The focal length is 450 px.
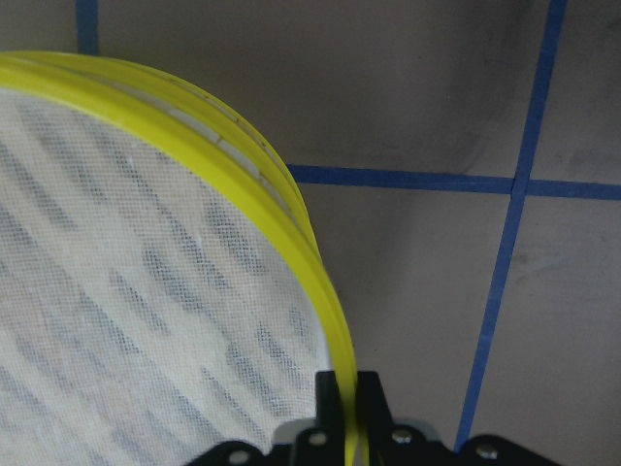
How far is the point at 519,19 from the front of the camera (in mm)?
243

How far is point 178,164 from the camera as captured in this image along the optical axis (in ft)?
0.483

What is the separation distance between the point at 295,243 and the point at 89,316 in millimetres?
90

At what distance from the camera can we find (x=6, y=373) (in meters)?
0.167

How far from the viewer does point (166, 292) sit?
0.539ft

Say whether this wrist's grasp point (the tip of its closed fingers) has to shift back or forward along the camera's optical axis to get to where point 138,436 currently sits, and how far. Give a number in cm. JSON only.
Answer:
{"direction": "forward", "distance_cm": 2.1}

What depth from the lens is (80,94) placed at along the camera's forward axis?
0.365 feet

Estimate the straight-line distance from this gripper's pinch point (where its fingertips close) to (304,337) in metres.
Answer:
0.026

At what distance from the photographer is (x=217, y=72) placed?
9.00 inches

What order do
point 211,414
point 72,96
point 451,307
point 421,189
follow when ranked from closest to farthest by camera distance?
point 72,96 → point 211,414 → point 421,189 → point 451,307

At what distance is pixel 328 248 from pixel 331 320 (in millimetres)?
131

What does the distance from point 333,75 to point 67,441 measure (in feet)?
0.680

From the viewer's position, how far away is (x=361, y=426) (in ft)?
0.479

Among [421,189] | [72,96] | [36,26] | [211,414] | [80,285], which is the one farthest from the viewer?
[421,189]

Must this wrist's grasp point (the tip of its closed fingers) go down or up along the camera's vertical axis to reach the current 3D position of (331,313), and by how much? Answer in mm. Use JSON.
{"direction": "up", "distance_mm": 35}

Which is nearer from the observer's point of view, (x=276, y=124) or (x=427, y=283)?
(x=276, y=124)

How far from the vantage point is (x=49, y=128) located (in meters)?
0.140

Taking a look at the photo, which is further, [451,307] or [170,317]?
[451,307]

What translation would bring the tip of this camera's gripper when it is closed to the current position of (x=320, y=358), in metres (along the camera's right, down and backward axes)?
(-0.009, -0.012, -0.009)

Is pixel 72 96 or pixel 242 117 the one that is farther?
pixel 242 117

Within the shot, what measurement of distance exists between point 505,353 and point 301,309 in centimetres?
20.6

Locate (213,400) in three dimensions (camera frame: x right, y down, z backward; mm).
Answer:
(-41, 68, -179)

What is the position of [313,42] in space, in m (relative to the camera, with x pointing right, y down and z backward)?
(-0.001, -0.097, -0.231)

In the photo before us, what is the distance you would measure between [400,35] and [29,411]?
0.241 metres

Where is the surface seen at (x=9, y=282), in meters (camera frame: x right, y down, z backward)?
(-0.107, 0.018, -0.156)

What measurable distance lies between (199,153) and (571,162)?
24.5 centimetres

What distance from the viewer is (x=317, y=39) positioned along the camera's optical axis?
23.1cm
